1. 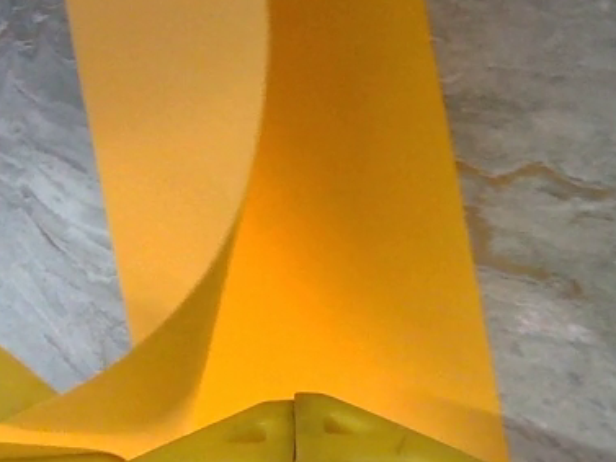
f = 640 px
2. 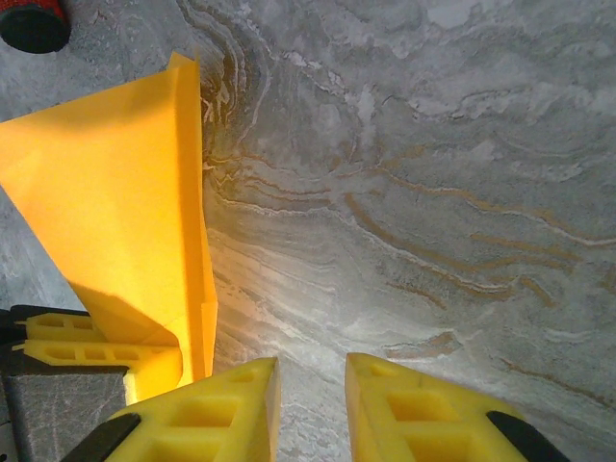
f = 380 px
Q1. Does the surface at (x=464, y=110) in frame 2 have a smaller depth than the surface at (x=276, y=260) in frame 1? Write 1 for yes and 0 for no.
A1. 1

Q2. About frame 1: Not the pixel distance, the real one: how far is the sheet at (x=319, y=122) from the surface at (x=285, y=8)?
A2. 22 mm

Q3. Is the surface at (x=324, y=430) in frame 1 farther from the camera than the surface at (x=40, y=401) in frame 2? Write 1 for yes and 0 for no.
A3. 0

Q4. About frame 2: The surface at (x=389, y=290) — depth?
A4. 112 mm

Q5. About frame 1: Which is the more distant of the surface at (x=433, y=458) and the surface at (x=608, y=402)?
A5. the surface at (x=608, y=402)

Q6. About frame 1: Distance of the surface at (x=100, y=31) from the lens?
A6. 156 mm

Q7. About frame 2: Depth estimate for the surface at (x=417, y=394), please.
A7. 71 mm

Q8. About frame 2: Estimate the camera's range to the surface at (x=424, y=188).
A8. 100 mm

